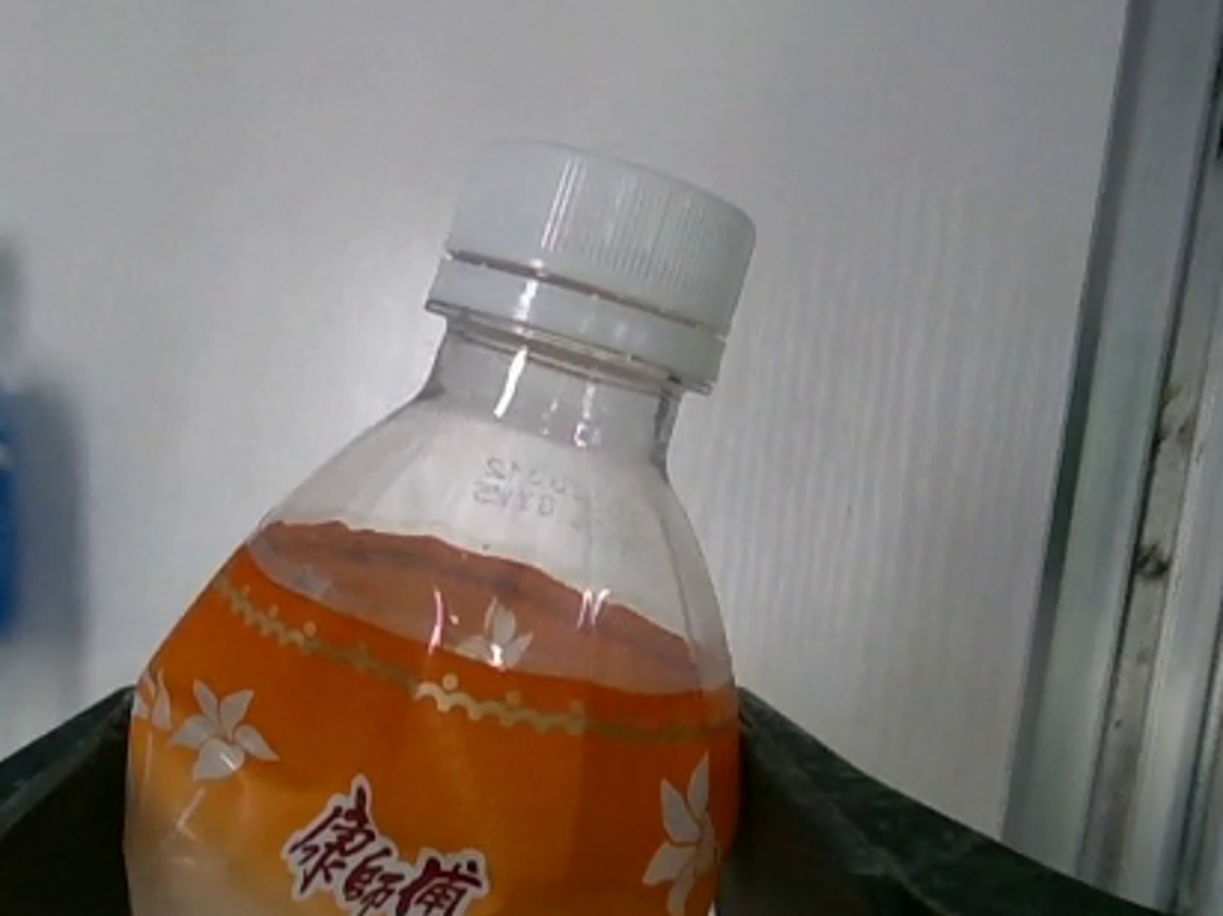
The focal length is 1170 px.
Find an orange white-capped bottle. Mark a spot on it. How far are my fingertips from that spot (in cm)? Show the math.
Where the fingertips would meet: pixel (433, 711), depth ~ 14.9 cm
Orange white-capped bottle: pixel (432, 783), depth ~ 9.7 cm
Forward = object depth - fingertip depth = 9.7 - 14.9 = -5.2 cm
Right of the fingertips ~ 0.2 cm
Down from the fingertips ~ 0.0 cm
Straight-line distance = sqrt(forward**2 + right**2 + down**2) = sqrt((-5.2)**2 + 0.2**2 + 0.0**2) = 5.2 cm
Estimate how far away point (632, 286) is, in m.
0.109
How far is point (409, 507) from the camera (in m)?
0.111
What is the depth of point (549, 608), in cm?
10.5
